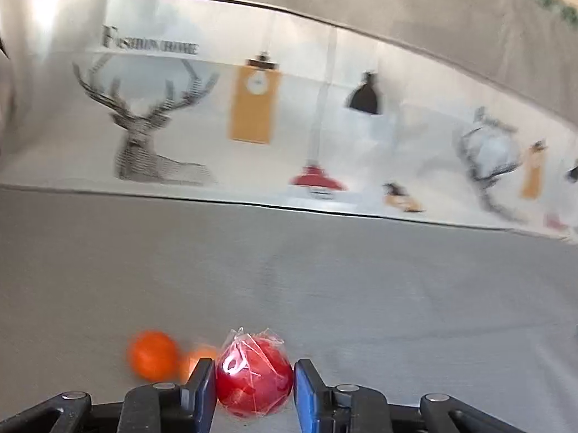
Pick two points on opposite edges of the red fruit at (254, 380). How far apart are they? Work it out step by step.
Real size ≈ 2.8 cm
Endpoints: (254, 336), (254, 415)
Apparent size = 415 - 336 = 79 px
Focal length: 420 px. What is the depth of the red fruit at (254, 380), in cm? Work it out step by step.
Distance from the camera = focal length × real size / apparent size = 420 × 2.8 / 79 = 14.9 cm
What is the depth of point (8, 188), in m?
0.42
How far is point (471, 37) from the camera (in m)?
0.56
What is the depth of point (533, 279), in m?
0.55
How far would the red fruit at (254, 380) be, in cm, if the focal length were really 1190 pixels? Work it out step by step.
Distance from the camera = focal length × real size / apparent size = 1190 × 2.8 / 79 = 42.2 cm
